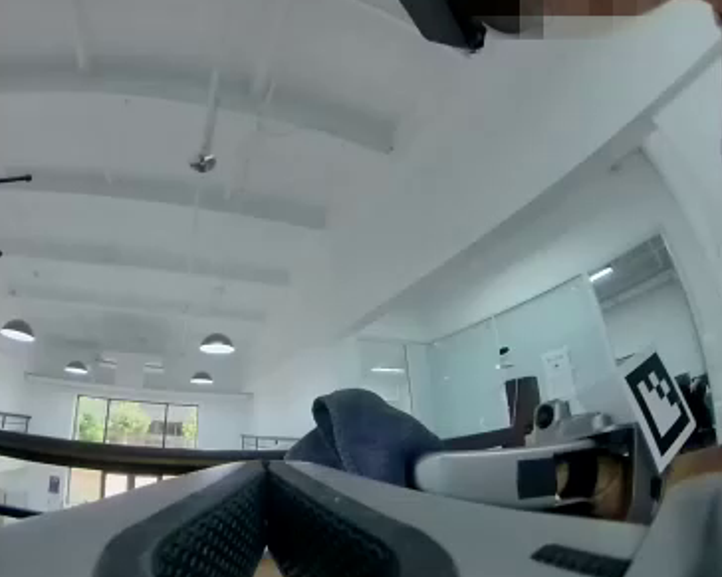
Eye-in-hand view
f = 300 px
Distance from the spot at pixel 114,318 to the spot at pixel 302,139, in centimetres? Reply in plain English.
The straight-line distance between the spot at pixel 302,139 and the spot at pixel 114,318 is 531.9 centimetres.

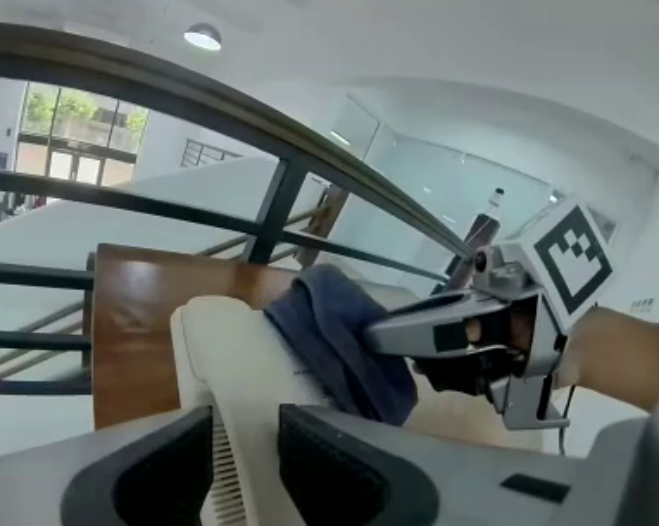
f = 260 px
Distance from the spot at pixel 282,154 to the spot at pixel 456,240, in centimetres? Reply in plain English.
The straight-line distance between the spot at pixel 456,240 and the spot at pixel 282,154 is 113.1 centimetres.

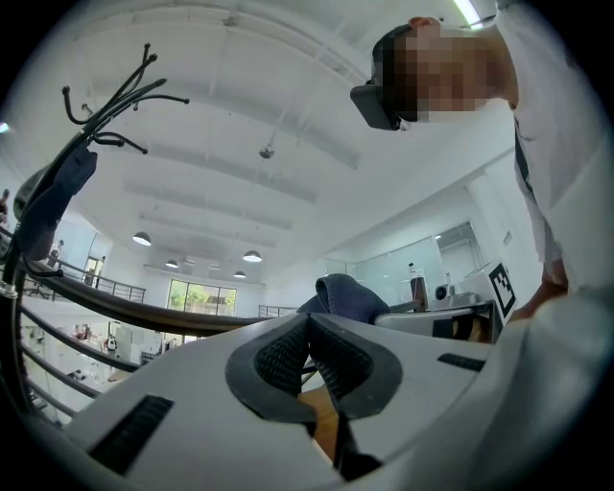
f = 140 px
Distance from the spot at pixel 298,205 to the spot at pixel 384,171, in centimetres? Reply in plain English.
The straight-line distance between the spot at pixel 384,171 and the spot at pixel 298,205 is 267.2 centimetres.

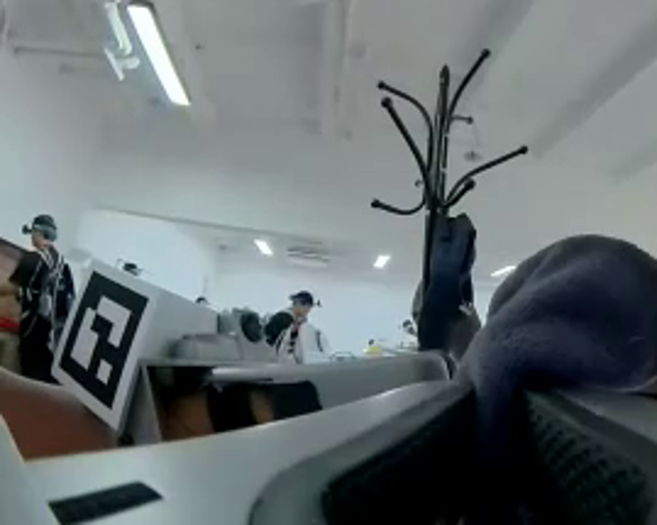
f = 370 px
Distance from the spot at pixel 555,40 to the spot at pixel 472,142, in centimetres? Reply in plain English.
The straight-line distance between the spot at pixel 472,142 and the spot at pixel 555,40 is 180.0 centimetres.

